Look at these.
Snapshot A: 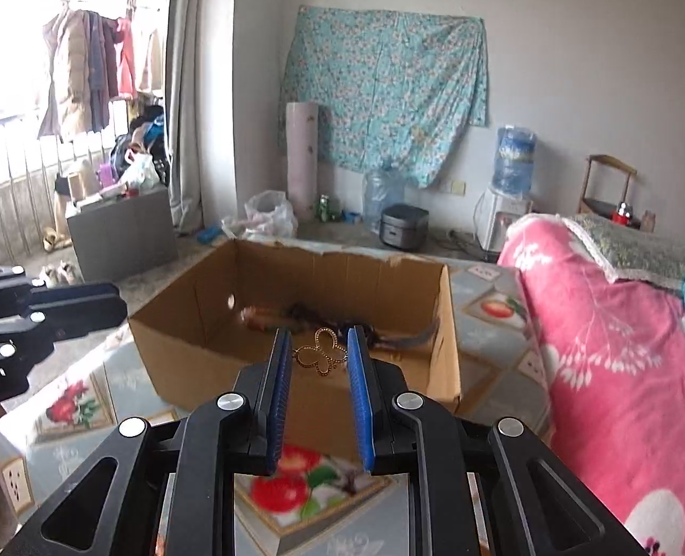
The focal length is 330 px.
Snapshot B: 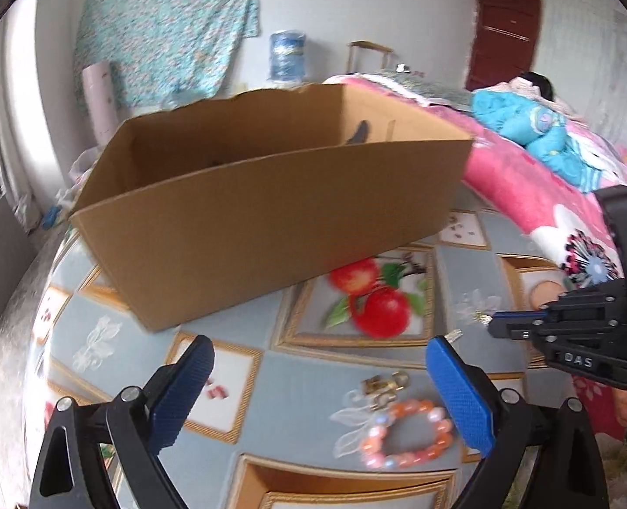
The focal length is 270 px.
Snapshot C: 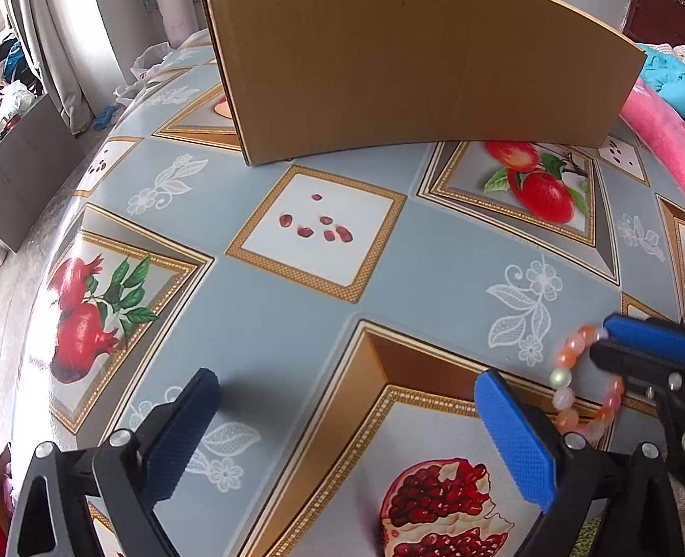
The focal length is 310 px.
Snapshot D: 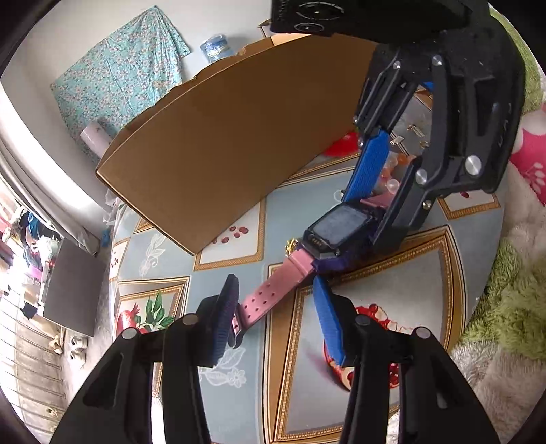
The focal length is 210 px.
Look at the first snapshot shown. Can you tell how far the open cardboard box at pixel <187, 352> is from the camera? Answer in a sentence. That's 24.6cm.
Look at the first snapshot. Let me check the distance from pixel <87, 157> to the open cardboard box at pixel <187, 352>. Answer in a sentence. They're about 261.5cm apart.
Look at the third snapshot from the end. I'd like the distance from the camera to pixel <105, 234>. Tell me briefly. Approximately 10.5cm.
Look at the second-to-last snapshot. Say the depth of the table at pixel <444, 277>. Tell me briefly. 13.2cm from the camera.
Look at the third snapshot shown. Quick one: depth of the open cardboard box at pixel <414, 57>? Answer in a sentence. It's 12.3cm away.
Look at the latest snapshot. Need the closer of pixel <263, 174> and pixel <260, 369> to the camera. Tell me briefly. Closer: pixel <260, 369>
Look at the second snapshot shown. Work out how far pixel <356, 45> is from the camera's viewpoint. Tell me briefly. Roughly 168.2cm.
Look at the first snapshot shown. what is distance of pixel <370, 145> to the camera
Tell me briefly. About 198.3cm from the camera.
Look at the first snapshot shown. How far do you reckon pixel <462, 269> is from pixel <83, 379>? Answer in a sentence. The distance is about 66.6cm.
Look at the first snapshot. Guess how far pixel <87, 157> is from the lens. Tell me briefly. About 183.7cm from the camera.
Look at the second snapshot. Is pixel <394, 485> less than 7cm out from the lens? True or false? false
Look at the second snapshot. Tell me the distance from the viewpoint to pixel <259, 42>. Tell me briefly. Approximately 146.6cm.
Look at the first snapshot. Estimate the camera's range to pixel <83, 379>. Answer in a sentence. It's 30.9cm away.
